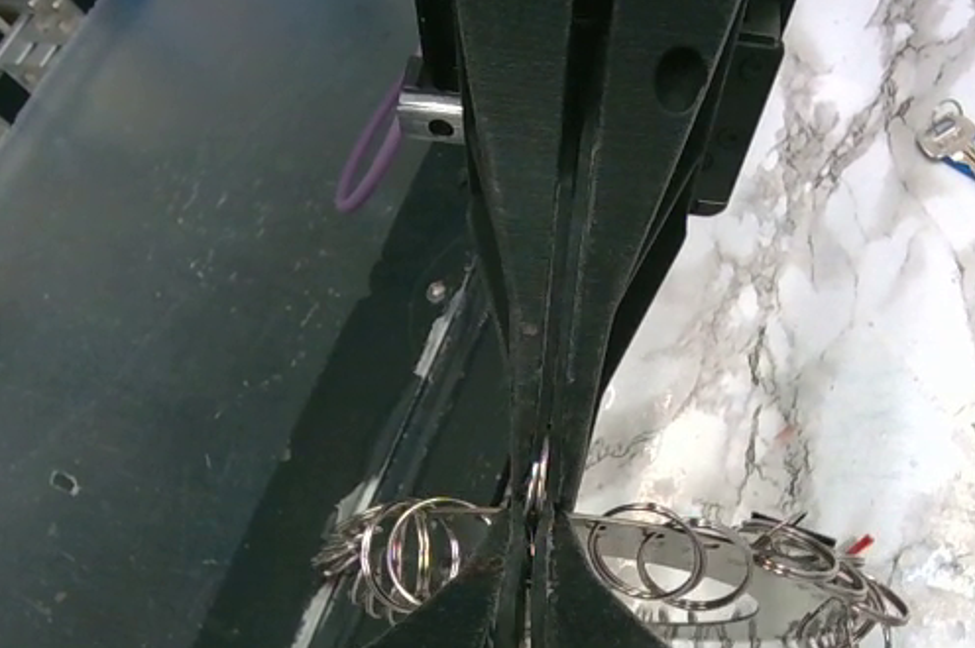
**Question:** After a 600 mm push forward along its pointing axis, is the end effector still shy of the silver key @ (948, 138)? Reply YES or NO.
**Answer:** NO

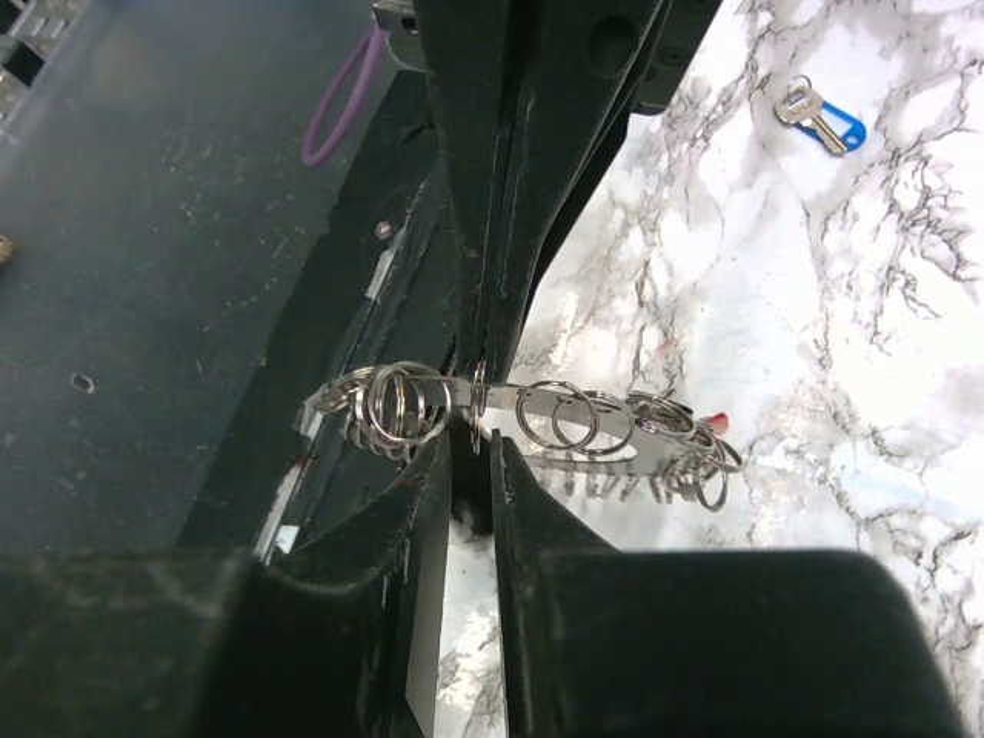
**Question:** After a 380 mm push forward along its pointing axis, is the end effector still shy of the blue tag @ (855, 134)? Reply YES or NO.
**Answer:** NO

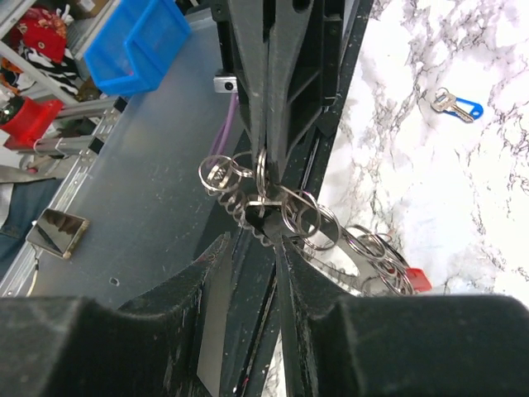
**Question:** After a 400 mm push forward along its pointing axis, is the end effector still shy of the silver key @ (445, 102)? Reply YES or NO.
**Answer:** NO

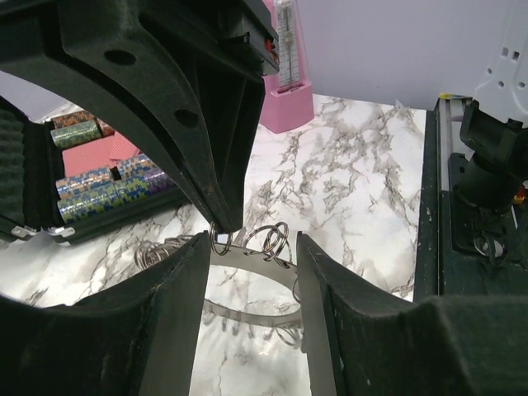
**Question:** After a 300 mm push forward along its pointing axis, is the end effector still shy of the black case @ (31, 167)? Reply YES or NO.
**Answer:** NO

